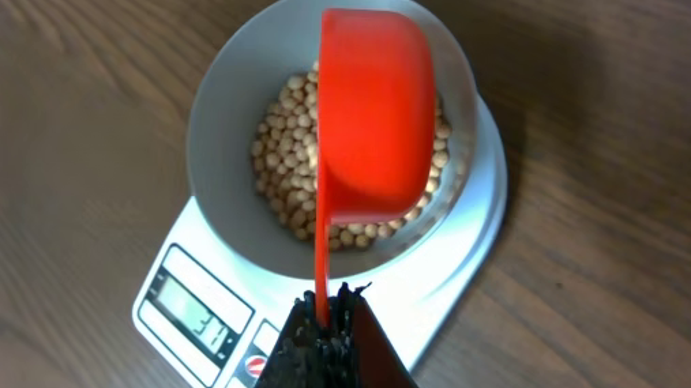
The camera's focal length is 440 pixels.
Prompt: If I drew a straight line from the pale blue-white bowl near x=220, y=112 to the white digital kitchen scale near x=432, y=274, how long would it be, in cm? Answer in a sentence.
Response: The distance separating the pale blue-white bowl near x=220, y=112 and the white digital kitchen scale near x=432, y=274 is roughly 12.0 centimeters.

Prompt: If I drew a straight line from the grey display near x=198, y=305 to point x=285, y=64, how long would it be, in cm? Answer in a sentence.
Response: The distance separating the grey display near x=198, y=305 and point x=285, y=64 is roughly 14.2 centimeters.

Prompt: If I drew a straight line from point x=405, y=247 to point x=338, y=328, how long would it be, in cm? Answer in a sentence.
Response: The distance separating point x=405, y=247 and point x=338, y=328 is roughly 8.1 centimeters.

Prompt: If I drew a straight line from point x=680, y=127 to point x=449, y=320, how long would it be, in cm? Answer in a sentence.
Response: The distance separating point x=680, y=127 and point x=449, y=320 is roughly 13.9 centimeters.

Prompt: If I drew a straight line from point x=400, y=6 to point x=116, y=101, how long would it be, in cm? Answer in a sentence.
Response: The distance separating point x=400, y=6 and point x=116, y=101 is roughly 24.0 centimeters.

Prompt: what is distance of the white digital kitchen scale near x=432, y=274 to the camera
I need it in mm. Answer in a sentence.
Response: In camera coordinates, the white digital kitchen scale near x=432, y=274 has a depth of 197 millimeters.

